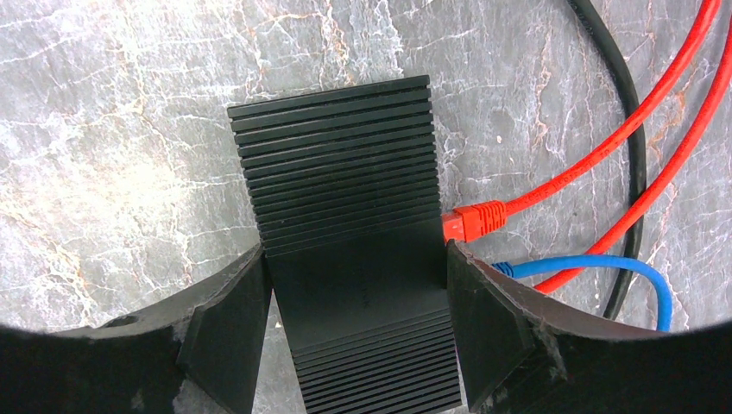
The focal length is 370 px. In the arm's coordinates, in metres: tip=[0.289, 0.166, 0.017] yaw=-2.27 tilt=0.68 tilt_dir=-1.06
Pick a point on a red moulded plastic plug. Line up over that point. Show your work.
Red moulded plastic plug: at (470, 222)
Spot straight below the gripper: (360, 250)
Offset right in the picture ≈ 0.045 m
Offset up in the picture ≈ 0.010 m
Picture right, in the arm's axes = (cos(yaw), sin(yaw)) = (cos(-2.27), sin(-2.27)) = (-0.644, -0.765)
Picture up, in the arm's axes = (-sin(yaw), cos(yaw)) = (0.765, -0.644)
Move = offset right · picture right + offset up · picture up = 0.045 · (-0.644, -0.765) + 0.010 · (0.765, -0.644) = (-0.021, -0.041) m
Goal = tip + move = (0.289, 0.166) + (-0.021, -0.041) = (0.268, 0.125) m
Length of the move = √((-0.021)² + (-0.041)²) = 0.046 m
Lined up before the move (within 0.02 m)? 0.046 ≥ 0.02, so no
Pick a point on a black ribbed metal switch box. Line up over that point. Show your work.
Black ribbed metal switch box: at (337, 165)
Spot straight below the gripper: (360, 250)
Offset right in the picture ≈ -0.011 m
Offset up in the picture ≈ 0.036 m
Picture right, in the arm's axes = (cos(yaw), sin(yaw)) = (cos(-2.27), sin(-2.27)) = (-0.644, -0.765)
Picture up, in the arm's axes = (-sin(yaw), cos(yaw)) = (0.765, -0.644)
Move = offset right · picture right + offset up · picture up = -0.011 · (-0.644, -0.765) + 0.036 · (0.765, -0.644) = (0.035, -0.015) m
Goal = tip + move = (0.289, 0.166) + (0.035, -0.015) = (0.324, 0.151) m
Length of the move = √(0.035² + (-0.015)²) = 0.038 m
Lined up before the move (within 0.02 m)? 0.038 ≥ 0.02, so no
